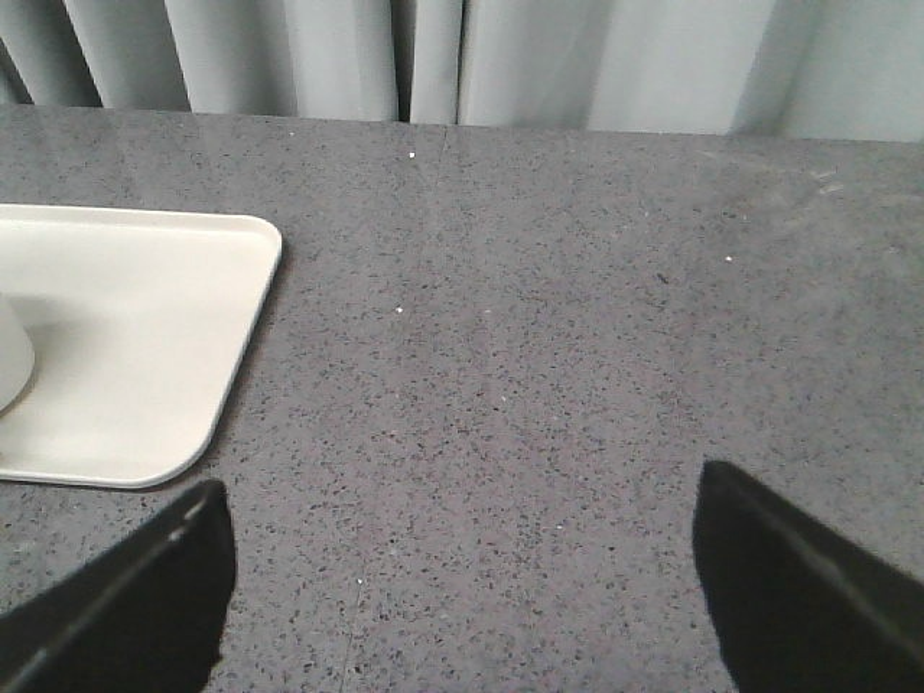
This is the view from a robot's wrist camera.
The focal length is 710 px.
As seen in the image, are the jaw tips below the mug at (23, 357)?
yes
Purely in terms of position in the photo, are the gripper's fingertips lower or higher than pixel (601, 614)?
higher
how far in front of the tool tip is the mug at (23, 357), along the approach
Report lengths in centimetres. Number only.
28.2
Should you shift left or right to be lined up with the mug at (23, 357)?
left
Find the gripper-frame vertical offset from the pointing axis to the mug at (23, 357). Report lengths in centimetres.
down by 8.9
